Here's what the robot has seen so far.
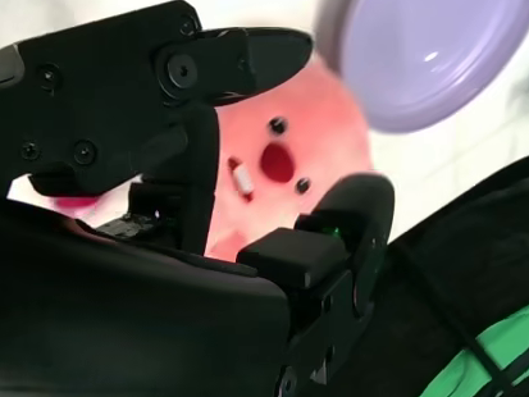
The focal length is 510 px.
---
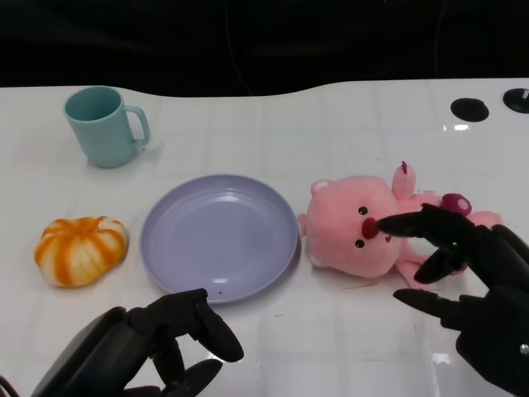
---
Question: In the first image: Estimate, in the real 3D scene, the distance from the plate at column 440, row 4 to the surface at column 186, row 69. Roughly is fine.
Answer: 34 centimeters

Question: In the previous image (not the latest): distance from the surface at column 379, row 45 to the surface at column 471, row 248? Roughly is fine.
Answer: 61 centimeters

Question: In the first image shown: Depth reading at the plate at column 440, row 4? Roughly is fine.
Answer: 37 centimeters

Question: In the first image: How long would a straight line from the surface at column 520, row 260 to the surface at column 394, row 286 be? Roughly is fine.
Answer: 23 centimeters

